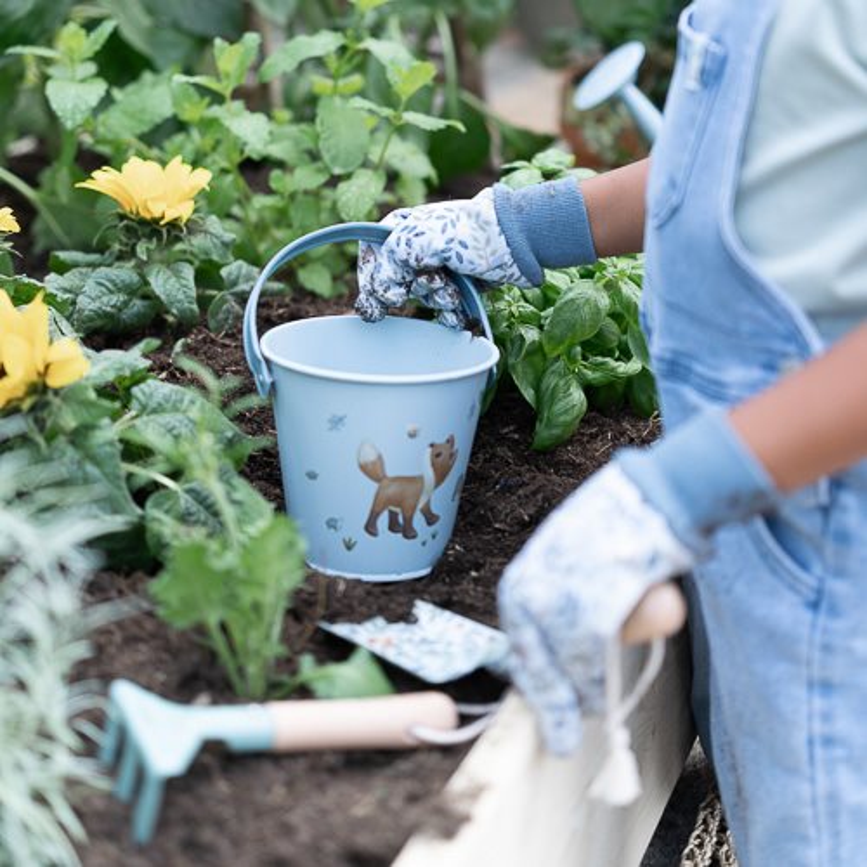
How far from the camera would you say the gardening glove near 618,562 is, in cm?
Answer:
Looks like 105.9 cm.
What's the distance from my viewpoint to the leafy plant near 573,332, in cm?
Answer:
Somewhere near 142.1 cm.
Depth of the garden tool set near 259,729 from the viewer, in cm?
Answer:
Roughly 110.2 cm from the viewpoint.
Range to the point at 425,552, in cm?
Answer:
Depth: 131.0 cm.
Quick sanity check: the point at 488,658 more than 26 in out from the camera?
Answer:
yep
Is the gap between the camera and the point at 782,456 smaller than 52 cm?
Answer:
nope
